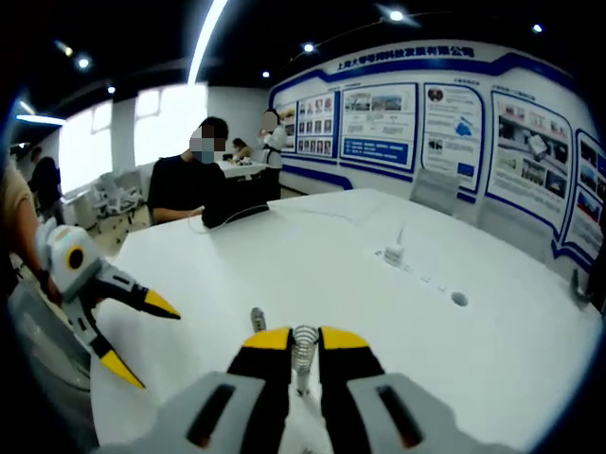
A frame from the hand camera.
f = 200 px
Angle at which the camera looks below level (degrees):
23
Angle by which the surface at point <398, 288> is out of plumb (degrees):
90
